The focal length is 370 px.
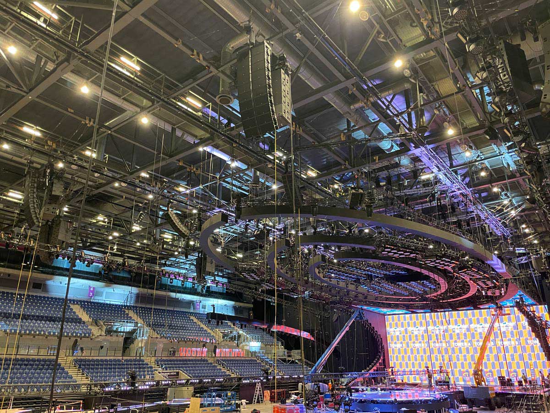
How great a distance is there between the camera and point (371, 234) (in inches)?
630

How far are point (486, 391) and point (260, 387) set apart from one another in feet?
38.2

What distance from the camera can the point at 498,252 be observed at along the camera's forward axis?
55.3 feet

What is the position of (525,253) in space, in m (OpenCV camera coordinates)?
(12.57, 2.38, 18.56)

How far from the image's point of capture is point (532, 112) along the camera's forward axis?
866cm

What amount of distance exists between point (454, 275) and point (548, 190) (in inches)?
326

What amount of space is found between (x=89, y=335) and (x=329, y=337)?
17.7 meters

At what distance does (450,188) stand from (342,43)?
703 cm

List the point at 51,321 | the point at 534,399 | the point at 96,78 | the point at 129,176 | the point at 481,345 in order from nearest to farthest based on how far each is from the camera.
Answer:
1. the point at 96,78
2. the point at 129,176
3. the point at 534,399
4. the point at 51,321
5. the point at 481,345

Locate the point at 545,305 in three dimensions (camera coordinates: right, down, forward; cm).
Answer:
(1838, 671, 2517)

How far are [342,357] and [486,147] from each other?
22.0 meters

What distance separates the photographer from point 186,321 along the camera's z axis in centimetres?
2705

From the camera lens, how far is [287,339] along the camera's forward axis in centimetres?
3109

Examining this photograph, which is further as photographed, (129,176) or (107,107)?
(129,176)

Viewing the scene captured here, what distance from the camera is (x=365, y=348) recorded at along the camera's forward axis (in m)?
30.2

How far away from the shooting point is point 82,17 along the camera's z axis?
742 cm

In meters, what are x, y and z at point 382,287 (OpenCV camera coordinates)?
(6.32, 4.76, 21.80)

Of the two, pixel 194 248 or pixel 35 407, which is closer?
pixel 35 407

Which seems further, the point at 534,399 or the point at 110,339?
the point at 110,339

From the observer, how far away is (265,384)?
21094 millimetres

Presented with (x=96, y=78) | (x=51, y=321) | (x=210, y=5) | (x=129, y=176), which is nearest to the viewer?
(x=210, y=5)

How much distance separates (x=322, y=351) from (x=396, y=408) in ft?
49.5

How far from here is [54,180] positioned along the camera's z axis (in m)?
9.28
